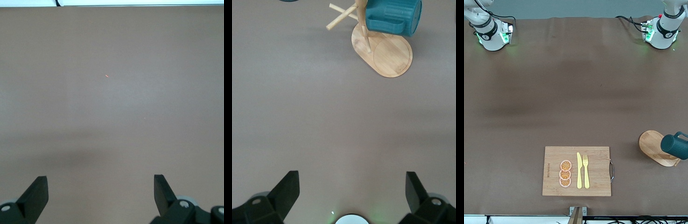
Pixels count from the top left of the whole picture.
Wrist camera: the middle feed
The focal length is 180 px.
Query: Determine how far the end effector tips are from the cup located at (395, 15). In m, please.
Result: 0.318 metres
